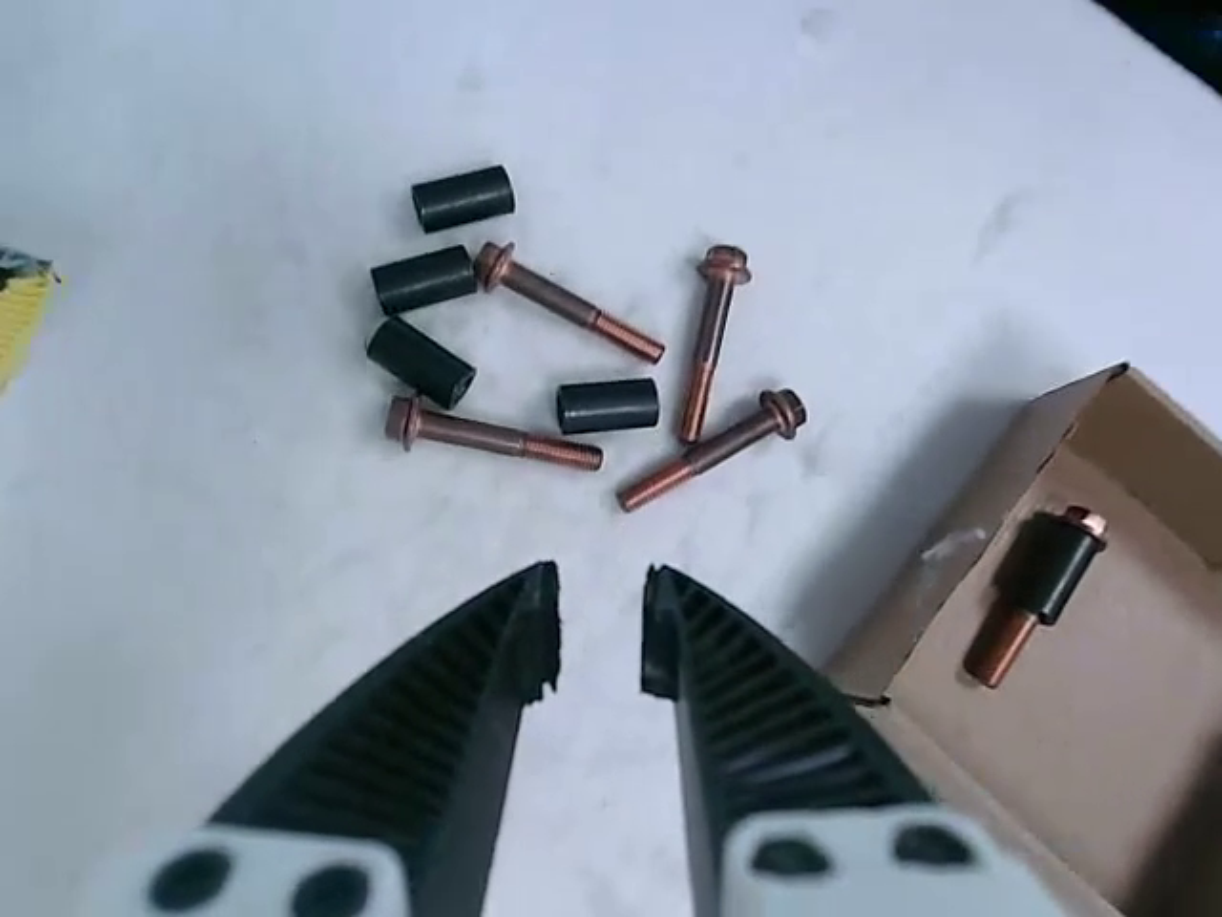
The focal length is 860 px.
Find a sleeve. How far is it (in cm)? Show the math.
Pixel: (608, 405)
Opposite edges: (556, 411), (657, 401)
Apparent span = √((657 - 556)² + (411 - 401)²) = 101 px
True span ≈ 3.6 cm
Depth = focal length × true span / apparent span = 860 × 3.6 / 101 = 30.7 cm
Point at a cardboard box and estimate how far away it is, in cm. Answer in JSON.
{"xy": [1165, 746], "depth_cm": 31.6}
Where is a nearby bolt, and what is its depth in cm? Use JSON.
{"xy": [711, 442], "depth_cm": 30.9}
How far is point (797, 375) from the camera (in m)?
0.33
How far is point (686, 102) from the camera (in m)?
0.35
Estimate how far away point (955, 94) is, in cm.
36.2
